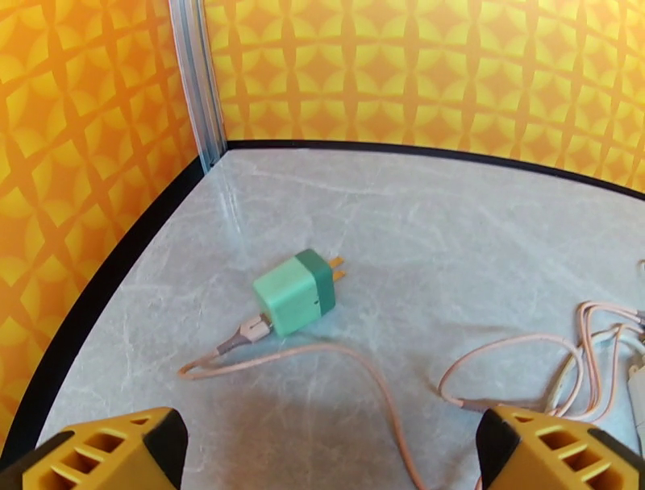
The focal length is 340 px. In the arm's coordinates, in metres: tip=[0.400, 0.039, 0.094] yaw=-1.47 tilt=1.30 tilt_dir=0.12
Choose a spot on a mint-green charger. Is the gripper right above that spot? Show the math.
Mint-green charger: at (296, 292)
Going straight down, the gripper lands at: (339, 473)
Gap right in the image: about -0.021 m
Gap up in the image: about 0.097 m
Image right, in the arm's axes = (cos(yaw), sin(yaw)) = (cos(-1.47), sin(-1.47)) = (0.101, -0.995)
Image up, in the arm's axes = (-sin(yaw), cos(yaw)) = (0.995, 0.101)
Move = gap right * image right + gap up * image up = -0.021 * (0.101, -0.995) + 0.097 * (0.995, 0.101) = (0.094, 0.031) m
New position = tip + move = (0.400, 0.039) + (0.094, 0.031) = (0.494, 0.070) m
Distance to move = sqrt(0.094^2 + 0.031^2) = 0.099 m
Lined up (within 0.02 m)? 0.099 >= 0.02, so no
